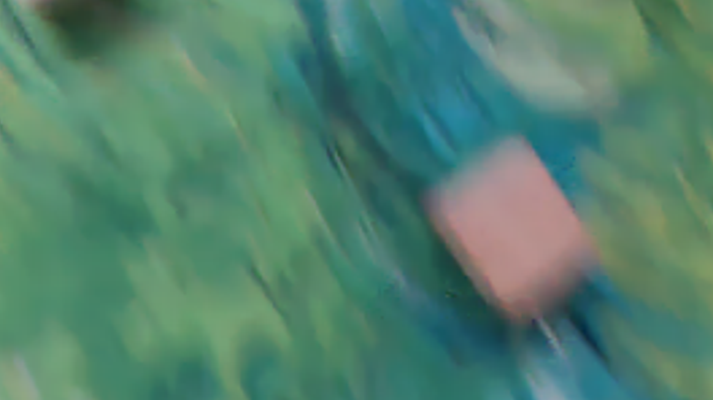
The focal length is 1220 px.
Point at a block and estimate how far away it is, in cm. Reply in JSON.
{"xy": [503, 214], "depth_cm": 31.5}
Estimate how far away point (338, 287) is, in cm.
34.1
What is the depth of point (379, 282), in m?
0.341
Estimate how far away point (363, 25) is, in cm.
34.2
